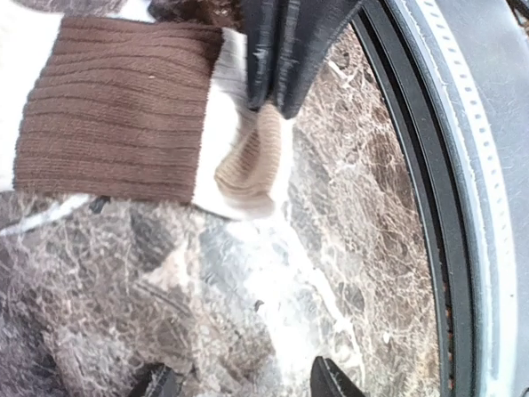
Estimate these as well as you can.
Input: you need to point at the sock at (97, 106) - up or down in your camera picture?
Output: Up
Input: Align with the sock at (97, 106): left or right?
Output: Left
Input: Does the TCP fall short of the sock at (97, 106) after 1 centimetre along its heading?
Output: Yep
